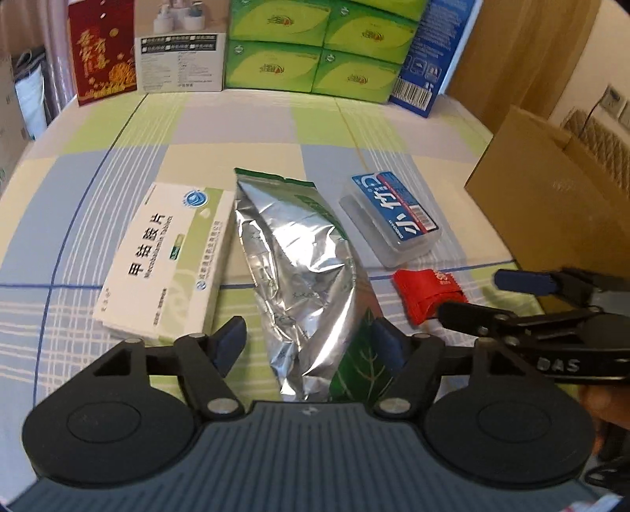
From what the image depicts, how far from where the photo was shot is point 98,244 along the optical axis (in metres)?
0.188

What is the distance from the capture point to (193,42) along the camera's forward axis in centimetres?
29.5

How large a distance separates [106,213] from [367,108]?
0.386 m

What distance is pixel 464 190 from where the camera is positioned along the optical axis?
0.331 m

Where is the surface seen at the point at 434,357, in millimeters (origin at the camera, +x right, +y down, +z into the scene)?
(40, 34, 83)

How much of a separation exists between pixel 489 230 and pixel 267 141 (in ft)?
0.897

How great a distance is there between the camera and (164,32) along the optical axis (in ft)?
0.886

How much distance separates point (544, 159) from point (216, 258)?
1.012 ft

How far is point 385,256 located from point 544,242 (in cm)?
18.1

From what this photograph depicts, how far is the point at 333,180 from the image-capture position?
0.284m

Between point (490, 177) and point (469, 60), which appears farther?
point (469, 60)

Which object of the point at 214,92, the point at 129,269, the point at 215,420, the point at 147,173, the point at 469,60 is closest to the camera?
the point at 215,420

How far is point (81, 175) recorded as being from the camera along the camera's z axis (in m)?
0.225

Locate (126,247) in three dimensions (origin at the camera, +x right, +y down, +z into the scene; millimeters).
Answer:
(-120, -2, 166)

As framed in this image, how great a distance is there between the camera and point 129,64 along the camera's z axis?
0.296m

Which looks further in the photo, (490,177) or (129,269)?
(490,177)

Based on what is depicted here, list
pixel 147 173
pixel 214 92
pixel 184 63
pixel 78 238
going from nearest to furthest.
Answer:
pixel 78 238
pixel 147 173
pixel 184 63
pixel 214 92

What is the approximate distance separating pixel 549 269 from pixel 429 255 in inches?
5.54

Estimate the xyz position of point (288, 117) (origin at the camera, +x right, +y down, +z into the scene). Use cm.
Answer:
(-2.6, -16.9, 34.7)

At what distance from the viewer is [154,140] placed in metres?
0.275

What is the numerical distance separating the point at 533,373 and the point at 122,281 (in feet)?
0.666

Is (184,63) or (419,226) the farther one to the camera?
(184,63)

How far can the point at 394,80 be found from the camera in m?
0.398
